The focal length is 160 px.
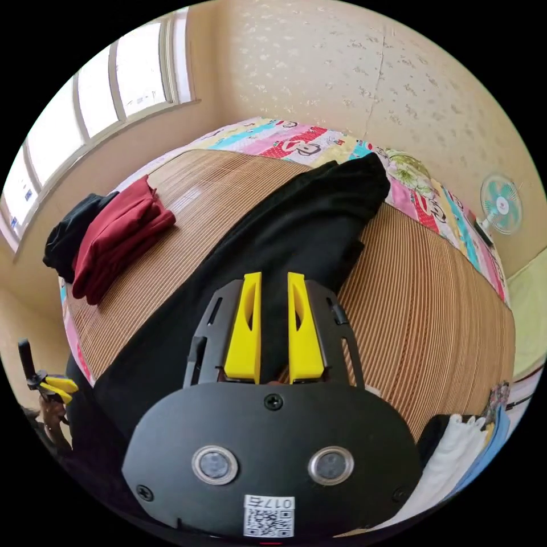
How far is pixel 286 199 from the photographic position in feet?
1.037

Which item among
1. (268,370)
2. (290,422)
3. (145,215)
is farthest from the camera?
(145,215)

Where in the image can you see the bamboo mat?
(433, 307)

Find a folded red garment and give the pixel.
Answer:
[119, 240]

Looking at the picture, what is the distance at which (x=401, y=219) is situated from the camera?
1.153 feet

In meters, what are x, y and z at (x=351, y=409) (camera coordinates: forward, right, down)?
(0.040, 0.026, 0.044)

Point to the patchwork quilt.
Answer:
(421,199)

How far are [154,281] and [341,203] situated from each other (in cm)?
41.7

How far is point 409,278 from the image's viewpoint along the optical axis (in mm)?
268

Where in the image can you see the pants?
(296,228)

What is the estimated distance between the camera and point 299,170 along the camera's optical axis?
428mm

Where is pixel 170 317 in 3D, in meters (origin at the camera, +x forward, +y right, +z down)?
(0.220, -0.167, 0.061)

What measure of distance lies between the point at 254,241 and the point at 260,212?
3.20 inches

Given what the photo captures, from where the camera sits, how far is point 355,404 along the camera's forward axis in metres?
0.042

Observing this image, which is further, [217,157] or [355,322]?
[217,157]

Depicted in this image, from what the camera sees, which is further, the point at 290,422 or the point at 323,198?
the point at 323,198

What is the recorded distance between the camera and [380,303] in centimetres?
24.4

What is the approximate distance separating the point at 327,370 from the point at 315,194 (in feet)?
1.161

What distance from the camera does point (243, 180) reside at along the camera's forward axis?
1.315ft

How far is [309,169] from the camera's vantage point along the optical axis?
0.432 m

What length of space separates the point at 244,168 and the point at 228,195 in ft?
0.518

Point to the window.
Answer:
(97, 97)
